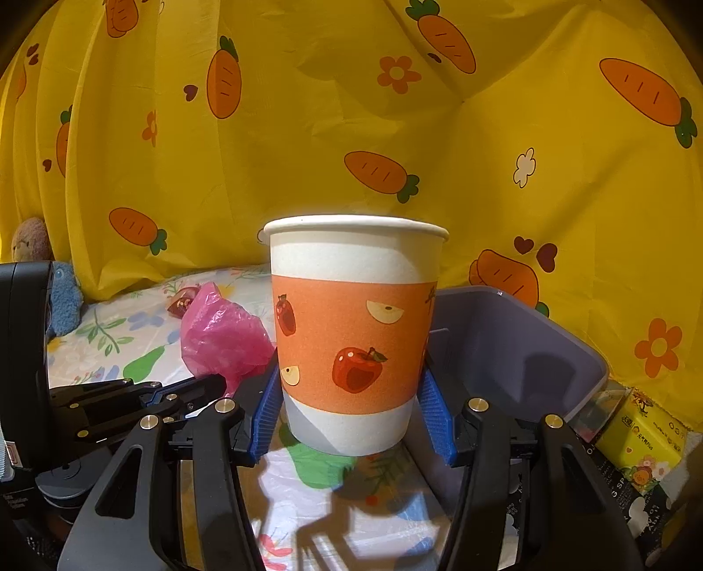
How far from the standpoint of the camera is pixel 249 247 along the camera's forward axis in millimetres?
492

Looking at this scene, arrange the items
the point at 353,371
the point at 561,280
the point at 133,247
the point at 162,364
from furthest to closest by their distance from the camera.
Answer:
the point at 133,247
the point at 561,280
the point at 162,364
the point at 353,371

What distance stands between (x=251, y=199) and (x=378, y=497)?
0.463m

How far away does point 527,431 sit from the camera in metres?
0.063

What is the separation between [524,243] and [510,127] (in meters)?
0.211

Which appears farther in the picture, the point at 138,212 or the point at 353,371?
the point at 138,212

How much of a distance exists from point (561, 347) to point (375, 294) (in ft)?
1.051

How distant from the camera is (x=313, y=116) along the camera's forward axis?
465mm

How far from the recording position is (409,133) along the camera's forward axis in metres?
0.482

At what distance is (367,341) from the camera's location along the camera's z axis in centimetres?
7.8

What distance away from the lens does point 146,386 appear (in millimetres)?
131

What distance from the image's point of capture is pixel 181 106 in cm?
32.2

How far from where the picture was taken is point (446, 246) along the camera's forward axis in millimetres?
591

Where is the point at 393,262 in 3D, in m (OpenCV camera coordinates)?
(0.012, -0.007, 0.075)

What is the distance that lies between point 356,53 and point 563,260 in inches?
20.46

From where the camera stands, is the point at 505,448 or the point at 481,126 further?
the point at 481,126

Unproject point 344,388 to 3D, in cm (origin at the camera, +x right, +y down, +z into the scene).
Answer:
(-0.2, 3.1, 7.8)

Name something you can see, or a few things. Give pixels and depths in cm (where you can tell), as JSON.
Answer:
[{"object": "upright paper cup", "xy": [352, 334], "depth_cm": 7.7}, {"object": "bag", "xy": [220, 338], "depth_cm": 15.2}, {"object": "yellow box", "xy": [646, 439]}, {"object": "yellow carrot-print curtain", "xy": [352, 132], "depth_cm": 48.3}, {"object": "grey plastic bin", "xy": [527, 347], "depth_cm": 30.6}]
